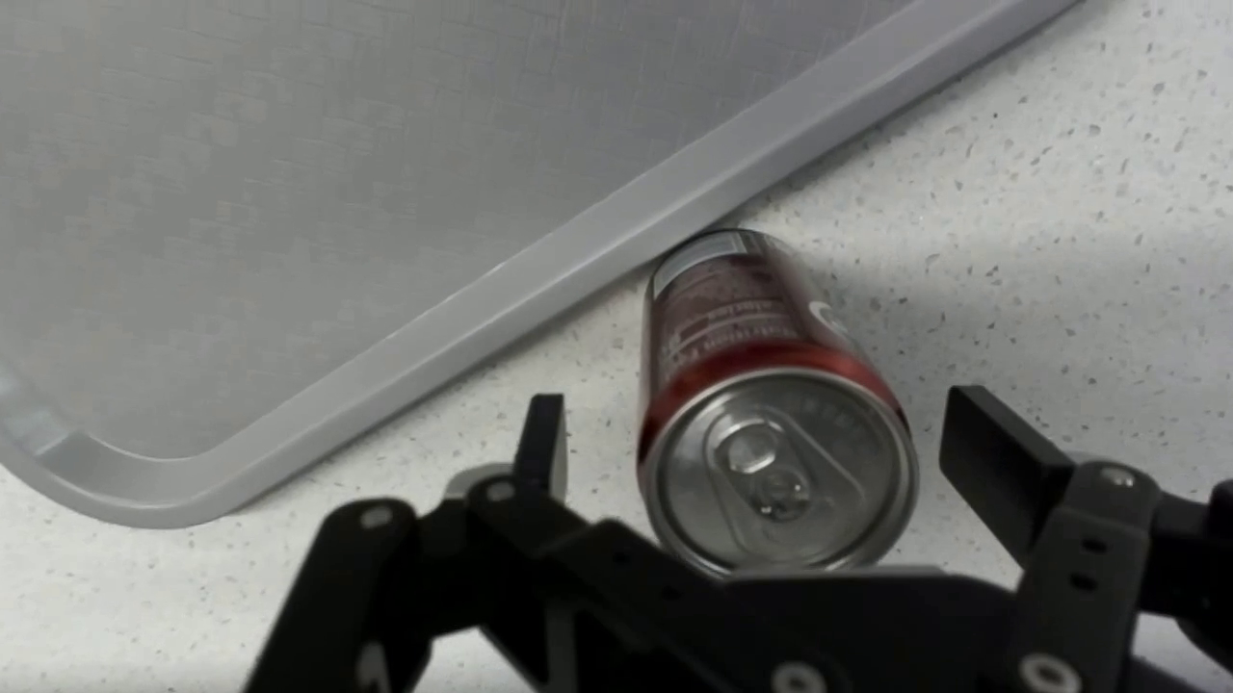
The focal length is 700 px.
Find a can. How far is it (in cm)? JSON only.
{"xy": [776, 453], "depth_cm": 13.8}
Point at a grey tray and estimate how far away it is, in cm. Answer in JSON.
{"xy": [327, 184], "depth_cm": 21.9}
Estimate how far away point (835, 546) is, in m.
0.145
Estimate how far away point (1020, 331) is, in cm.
23.3
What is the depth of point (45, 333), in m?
0.244
